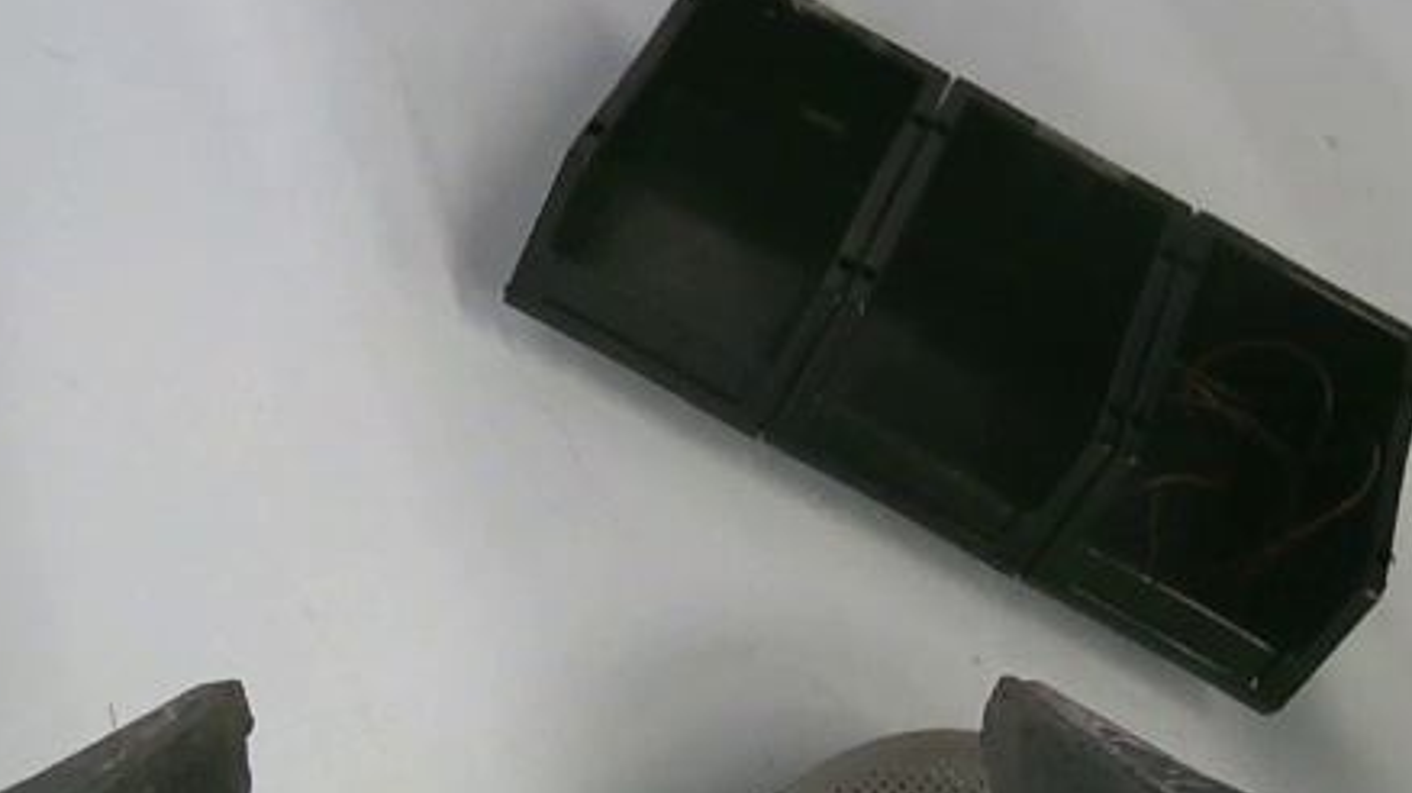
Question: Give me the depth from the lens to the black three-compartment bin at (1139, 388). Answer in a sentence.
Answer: The black three-compartment bin at (1139, 388) sits about 502 mm away.

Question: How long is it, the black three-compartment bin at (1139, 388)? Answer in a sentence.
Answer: It measures roughly 360 mm.

